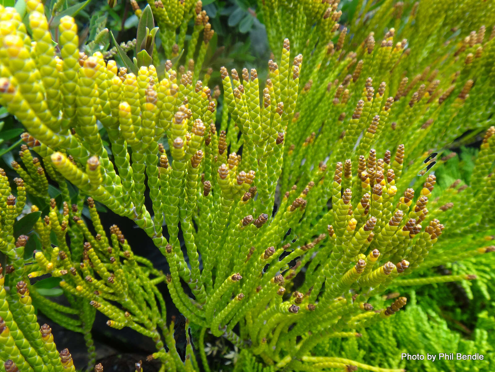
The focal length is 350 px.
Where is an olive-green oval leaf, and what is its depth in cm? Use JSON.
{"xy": [143, 27], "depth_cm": 18.7}
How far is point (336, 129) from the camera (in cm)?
26.0
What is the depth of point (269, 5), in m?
0.275
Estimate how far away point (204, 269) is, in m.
0.183
